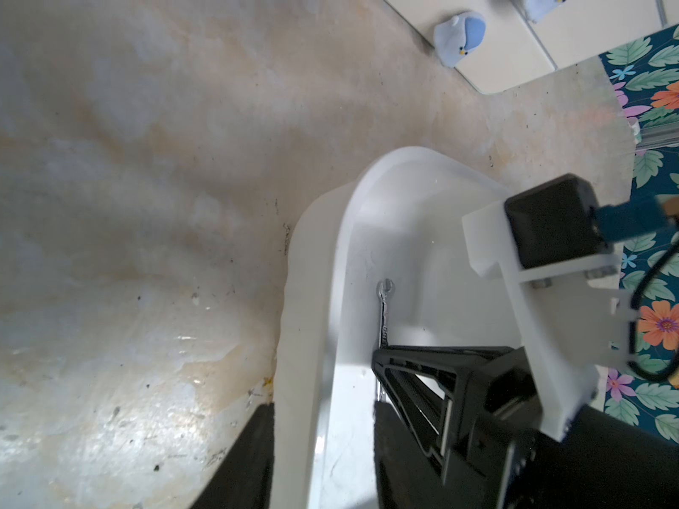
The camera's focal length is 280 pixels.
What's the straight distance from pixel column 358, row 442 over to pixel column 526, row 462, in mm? They're about 113 mm apart.
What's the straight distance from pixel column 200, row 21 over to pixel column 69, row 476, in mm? They're about 190 mm apart.
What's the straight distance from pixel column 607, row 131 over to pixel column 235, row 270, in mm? They're about 662 mm apart.
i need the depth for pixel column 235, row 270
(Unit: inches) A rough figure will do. About 6 in from the camera.
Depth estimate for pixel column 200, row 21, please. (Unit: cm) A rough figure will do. 13 cm or so.
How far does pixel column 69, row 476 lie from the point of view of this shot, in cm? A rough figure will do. I'd estimate 11 cm.
